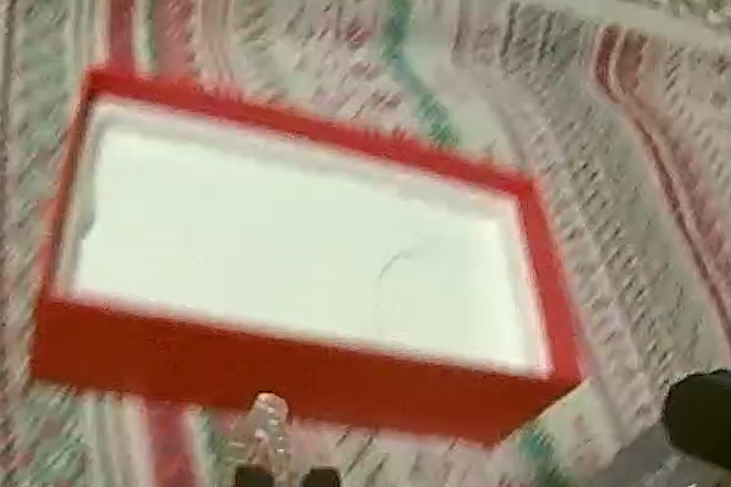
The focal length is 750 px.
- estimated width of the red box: 10.6 centimetres
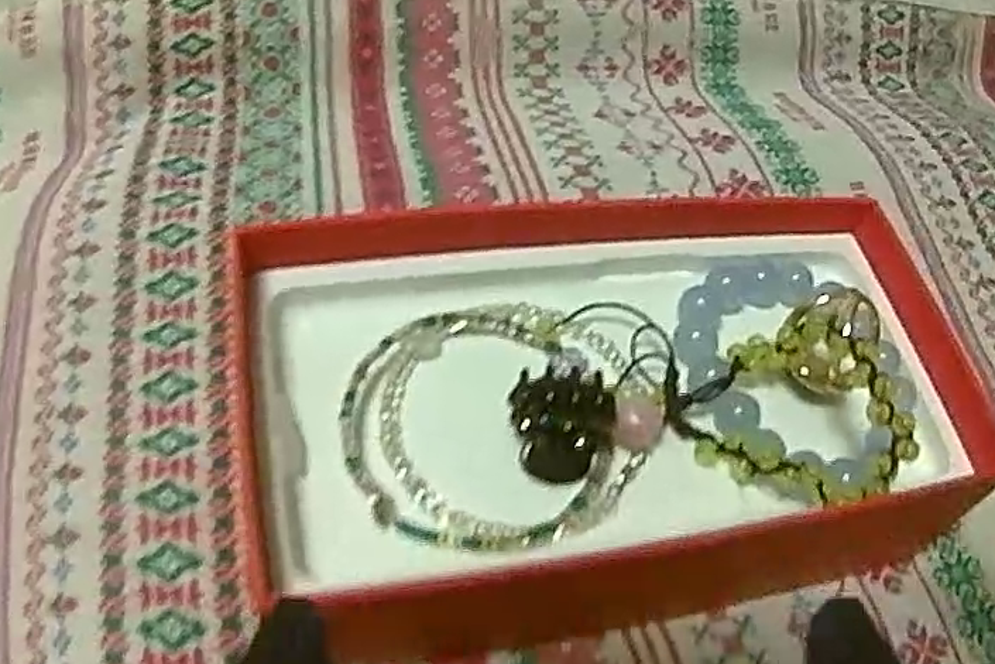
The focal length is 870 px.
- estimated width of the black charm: 2.2 centimetres
